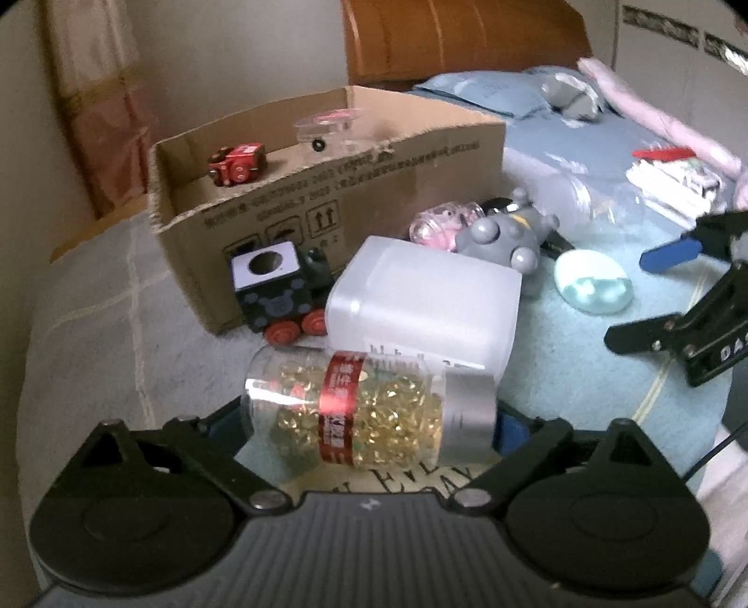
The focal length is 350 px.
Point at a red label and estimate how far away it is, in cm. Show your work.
Pixel: (344, 370)
Edges: (332, 462), (346, 351)
Apparent span = √((346 − 332)² + (462 − 351)²) = 112 px
Actual span ≈ 4.1 cm
Depth = focal length × actual span ÷ apparent span = 350 × 4.1 ÷ 112 = 12.8 cm
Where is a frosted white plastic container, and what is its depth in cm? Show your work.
Pixel: (401, 298)
Edges: (333, 287), (515, 326)
Apparent span = √((515 − 333)² + (326 − 287)²) = 186 px
Actual span ≈ 8.2 cm
Depth = focal length × actual span ÷ apparent span = 350 × 8.2 ÷ 186 = 15.4 cm
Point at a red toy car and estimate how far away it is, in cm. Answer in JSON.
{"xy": [242, 163], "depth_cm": 29.1}
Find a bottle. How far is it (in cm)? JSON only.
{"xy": [356, 410], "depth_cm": 11.3}
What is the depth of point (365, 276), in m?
0.161
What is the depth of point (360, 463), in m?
0.114
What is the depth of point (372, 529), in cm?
5.2
